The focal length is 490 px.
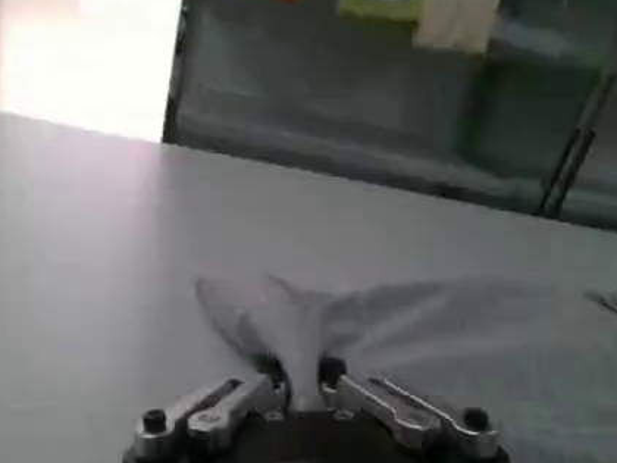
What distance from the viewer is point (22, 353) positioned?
0.654 feet

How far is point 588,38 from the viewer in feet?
4.01

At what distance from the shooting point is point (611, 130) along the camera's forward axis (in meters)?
1.79

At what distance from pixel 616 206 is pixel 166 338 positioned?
62.44 inches

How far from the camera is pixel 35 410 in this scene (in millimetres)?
175

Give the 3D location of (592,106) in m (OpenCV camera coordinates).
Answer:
(0.661, -0.290, 1.190)

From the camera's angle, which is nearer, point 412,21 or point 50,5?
point 412,21

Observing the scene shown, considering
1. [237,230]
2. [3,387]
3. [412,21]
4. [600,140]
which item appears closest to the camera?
[3,387]

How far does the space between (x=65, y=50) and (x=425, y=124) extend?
1178mm

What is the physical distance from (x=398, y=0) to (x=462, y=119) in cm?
63.3

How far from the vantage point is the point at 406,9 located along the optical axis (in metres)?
1.09

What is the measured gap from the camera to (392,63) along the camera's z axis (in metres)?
1.52

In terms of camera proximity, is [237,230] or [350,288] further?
[237,230]

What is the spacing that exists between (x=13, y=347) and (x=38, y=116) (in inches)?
63.48

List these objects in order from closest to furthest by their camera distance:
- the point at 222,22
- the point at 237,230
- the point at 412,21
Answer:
the point at 237,230
the point at 412,21
the point at 222,22

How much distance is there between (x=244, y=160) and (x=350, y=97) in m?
1.02

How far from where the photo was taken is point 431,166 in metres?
1.27

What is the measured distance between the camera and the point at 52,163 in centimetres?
42.0

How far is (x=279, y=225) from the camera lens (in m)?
0.43

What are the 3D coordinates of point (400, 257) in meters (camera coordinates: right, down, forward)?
(0.080, 0.024, 0.432)

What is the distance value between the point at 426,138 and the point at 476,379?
145.2 cm

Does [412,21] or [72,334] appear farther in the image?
[412,21]

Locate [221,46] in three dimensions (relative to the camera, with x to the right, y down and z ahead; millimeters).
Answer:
(-252, -530, 1391)
